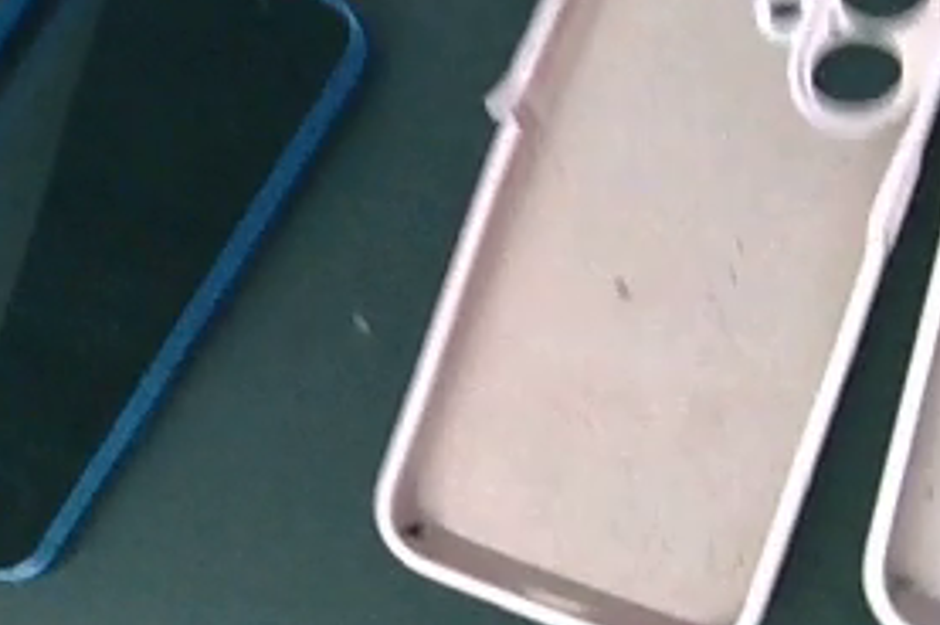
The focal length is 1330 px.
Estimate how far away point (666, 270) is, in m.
0.258
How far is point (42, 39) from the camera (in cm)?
30.9
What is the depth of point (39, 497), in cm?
29.3
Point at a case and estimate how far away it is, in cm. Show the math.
Pixel: (693, 188)
Edges: (487, 165), (869, 298)
Size in pixels = sqrt((869 - 487)**2 + (298 - 165)**2) = 404 px
Actual size ~ 7.7 cm
Distance = focal length * actual size / size in pixels = 1330 * 7.7 / 404 = 25.3 cm
